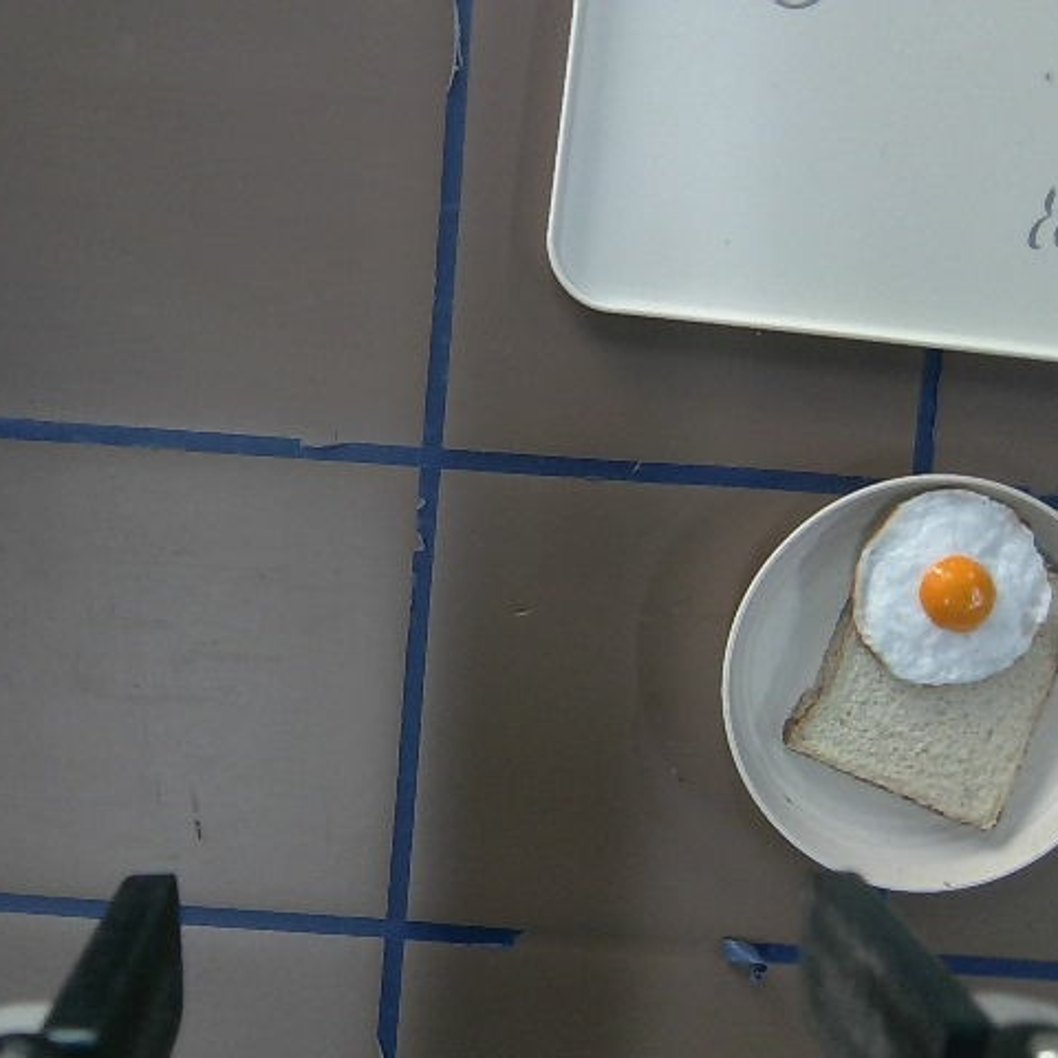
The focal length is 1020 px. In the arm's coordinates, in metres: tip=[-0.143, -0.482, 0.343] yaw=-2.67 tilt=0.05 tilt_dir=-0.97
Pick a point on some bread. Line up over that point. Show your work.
Bread: pixel (942, 748)
Spot straight below the gripper: (433, 609)
Error right in the picture ≈ 0.243 m
Error up in the picture ≈ -0.067 m
Picture right, in the arm's axes = (cos(yaw), sin(yaw)) = (cos(-2.67), sin(-2.67)) = (-0.891, -0.454)
Picture up, in the arm's axes = (-sin(yaw), cos(yaw)) = (0.454, -0.891)
Move = error right × picture right + error up × picture up = 0.243 × (-0.891, -0.454) + (-0.067) × (0.454, -0.891) = (-0.247, -0.051) m
New position = tip + move = (-0.143, -0.482) + (-0.247, -0.051) = (-0.390, -0.533) m
Length of the move = √((-0.247)² + (-0.051)²) = 0.252 m
Lined up before moving (within 0.02 m)? 0.252 ≥ 0.02, so no
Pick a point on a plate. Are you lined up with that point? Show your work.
Plate: pixel (849, 825)
Spot straight below the gripper: (433, 609)
Error right in the picture ≈ 0.203 m
Error up in the picture ≈ -0.108 m
Picture right, in the arm's axes = (cos(yaw), sin(yaw)) = (cos(-2.67), sin(-2.67)) = (-0.891, -0.454)
Picture up, in the arm's axes = (-sin(yaw), cos(yaw)) = (0.454, -0.891)
Move = error right × picture right + error up × picture up = 0.203 × (-0.891, -0.454) + (-0.108) × (0.454, -0.891) = (-0.230, 0.004) m
New position = tip + move = (-0.143, -0.482) + (-0.230, 0.004) = (-0.373, -0.478) m
Length of the move = √((-0.230)² + 0.004²) = 0.230 m
Lined up (within 0.02 m)? 0.230 ≥ 0.02, so no
